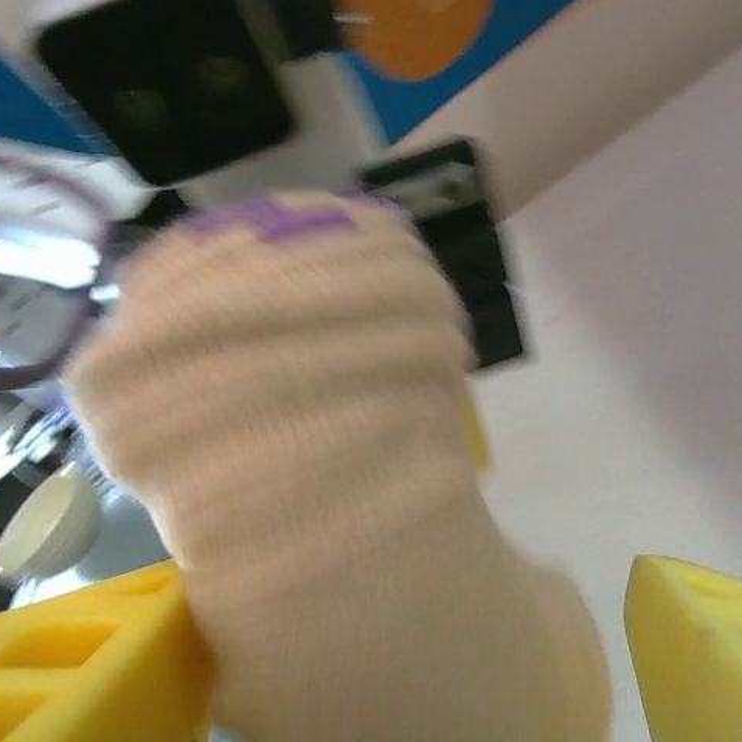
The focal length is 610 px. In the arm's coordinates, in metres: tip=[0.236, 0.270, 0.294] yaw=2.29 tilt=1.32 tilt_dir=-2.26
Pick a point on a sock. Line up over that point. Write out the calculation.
Sock: pixel (336, 494)
Where the gripper would land: (432, 587)
Offset right in the image ≈ 0.005 m, after correcting for the viewing angle (in raw pixels, the point is left of the landing spot)
Offset up in the image ≈ -0.002 m
Image right, in the arm's axes = (cos(yaw), sin(yaw)) = (cos(2.29), sin(2.29)) = (-0.659, 0.752)
Image up, in the arm's axes = (-sin(yaw), cos(yaw)) = (-0.752, -0.659)
Move = offset right · image right + offset up · image up = 0.005 · (-0.659, 0.752) + (-0.002) · (-0.752, -0.659) = (-0.002, 0.005) m
New position = tip + move = (0.236, 0.270) + (-0.002, 0.005) = (0.234, 0.275) m
Length of the move = √((-0.002)² + 0.005²) = 0.005 m
Lined up before moving (within 0.02 m)? 0.005 < 0.02, so yes
